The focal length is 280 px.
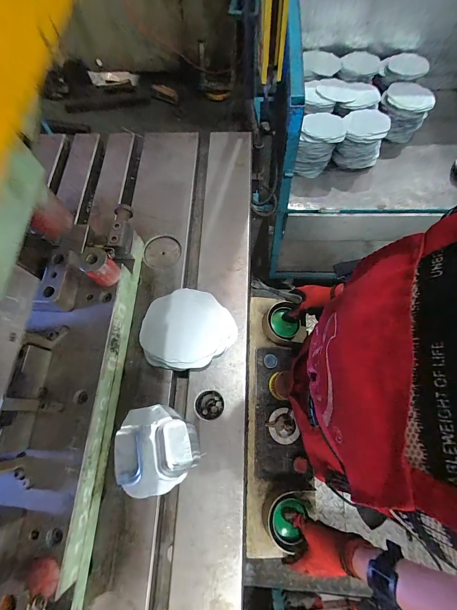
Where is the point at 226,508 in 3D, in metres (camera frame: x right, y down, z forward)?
(-0.004, 0.337, 0.469)

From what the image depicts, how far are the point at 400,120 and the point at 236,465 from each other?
1.186 metres

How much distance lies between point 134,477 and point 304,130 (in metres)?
1.074

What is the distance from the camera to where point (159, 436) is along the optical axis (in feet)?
1.354

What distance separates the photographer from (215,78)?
2.015 metres

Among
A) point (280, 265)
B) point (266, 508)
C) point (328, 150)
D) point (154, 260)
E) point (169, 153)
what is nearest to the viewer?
point (266, 508)

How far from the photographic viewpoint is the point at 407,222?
1.041m

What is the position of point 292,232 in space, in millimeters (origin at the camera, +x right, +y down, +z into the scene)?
(264, -298, 1162)

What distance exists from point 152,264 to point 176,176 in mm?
253

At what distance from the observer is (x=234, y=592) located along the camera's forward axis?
16.89 inches

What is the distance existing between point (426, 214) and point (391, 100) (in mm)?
406

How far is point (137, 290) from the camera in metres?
0.605

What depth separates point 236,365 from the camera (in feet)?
1.787

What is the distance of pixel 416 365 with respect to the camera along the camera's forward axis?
226 millimetres

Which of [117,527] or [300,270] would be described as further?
[300,270]

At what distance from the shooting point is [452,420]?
0.198m

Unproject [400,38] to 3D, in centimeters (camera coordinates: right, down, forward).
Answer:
(57.8, -89.2, 94.8)

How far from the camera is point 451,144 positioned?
3.394 feet

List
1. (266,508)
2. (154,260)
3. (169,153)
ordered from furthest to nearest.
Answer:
(169,153) → (154,260) → (266,508)

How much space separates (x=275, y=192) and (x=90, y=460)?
834mm

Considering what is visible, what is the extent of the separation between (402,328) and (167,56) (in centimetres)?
278.0

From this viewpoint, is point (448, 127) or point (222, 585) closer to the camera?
point (222, 585)

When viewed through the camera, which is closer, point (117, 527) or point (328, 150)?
point (117, 527)
